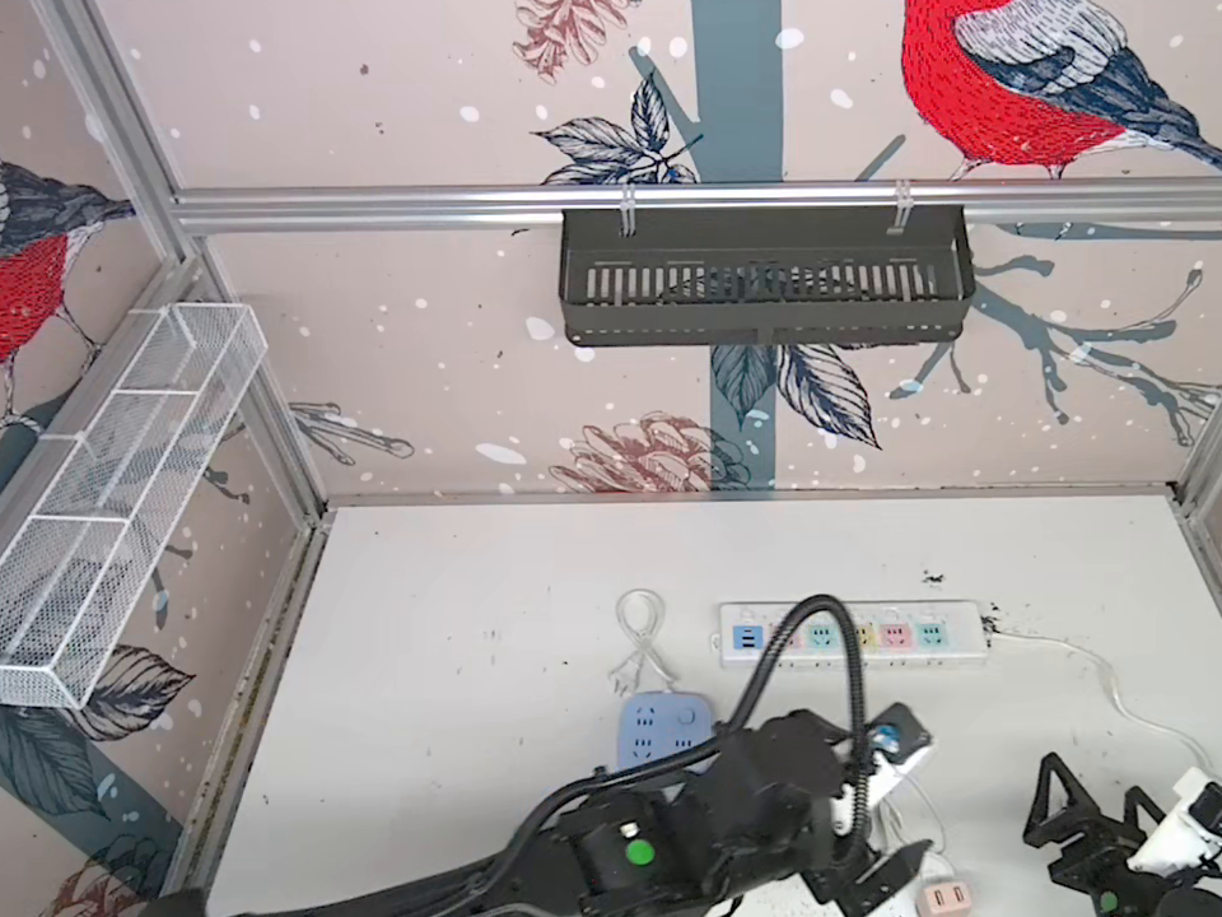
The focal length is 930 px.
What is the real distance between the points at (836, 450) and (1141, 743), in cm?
51.4
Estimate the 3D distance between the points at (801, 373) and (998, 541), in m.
0.332
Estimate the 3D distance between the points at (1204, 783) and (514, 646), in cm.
71.7
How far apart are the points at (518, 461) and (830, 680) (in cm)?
51.1
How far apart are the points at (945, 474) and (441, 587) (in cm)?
67.6
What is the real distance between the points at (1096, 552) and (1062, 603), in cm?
11.0
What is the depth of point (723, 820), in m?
0.525
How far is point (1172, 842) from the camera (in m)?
0.694
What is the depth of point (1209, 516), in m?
1.259
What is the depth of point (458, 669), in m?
1.060
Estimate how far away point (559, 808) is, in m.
0.536
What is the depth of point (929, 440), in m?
1.219
